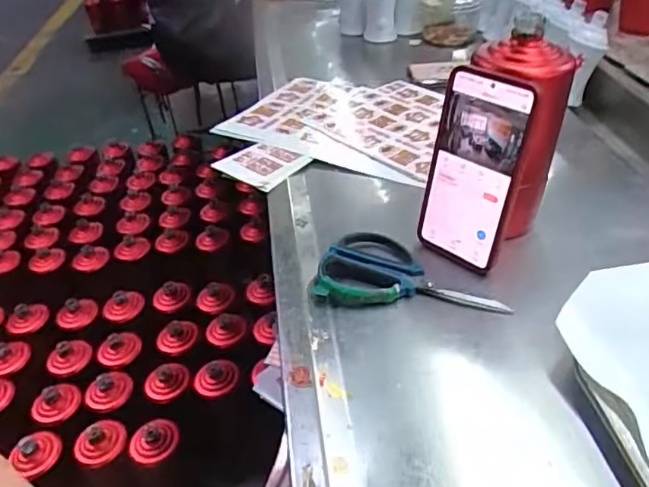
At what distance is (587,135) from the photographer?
744mm

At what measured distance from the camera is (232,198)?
4.657 feet

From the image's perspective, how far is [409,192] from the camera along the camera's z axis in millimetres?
656

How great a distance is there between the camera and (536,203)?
0.525m

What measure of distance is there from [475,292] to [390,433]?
6.15 inches

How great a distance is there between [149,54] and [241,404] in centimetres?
111.5

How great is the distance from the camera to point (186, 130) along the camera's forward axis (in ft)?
6.199

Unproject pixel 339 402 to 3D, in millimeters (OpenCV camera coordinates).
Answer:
(11, 115, 409)

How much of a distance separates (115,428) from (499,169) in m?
0.730

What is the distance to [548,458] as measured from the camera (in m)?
0.364

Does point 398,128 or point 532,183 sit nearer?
point 532,183

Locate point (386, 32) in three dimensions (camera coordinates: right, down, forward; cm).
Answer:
(12.0, -41.1, 109.3)

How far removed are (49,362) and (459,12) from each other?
38.88 inches

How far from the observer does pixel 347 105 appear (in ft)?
2.665

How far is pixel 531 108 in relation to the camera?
1.424ft

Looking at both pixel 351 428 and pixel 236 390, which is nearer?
pixel 351 428

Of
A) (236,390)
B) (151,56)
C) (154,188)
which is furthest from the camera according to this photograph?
(151,56)

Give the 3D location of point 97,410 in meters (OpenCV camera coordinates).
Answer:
(-0.384, 0.282, 0.966)

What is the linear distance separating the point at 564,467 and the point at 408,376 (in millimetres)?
118

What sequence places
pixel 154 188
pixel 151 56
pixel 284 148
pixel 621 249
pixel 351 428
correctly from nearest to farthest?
pixel 351 428 → pixel 621 249 → pixel 284 148 → pixel 154 188 → pixel 151 56

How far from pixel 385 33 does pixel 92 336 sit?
0.821 m

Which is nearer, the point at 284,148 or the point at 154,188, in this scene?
the point at 284,148

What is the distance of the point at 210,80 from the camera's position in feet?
5.316
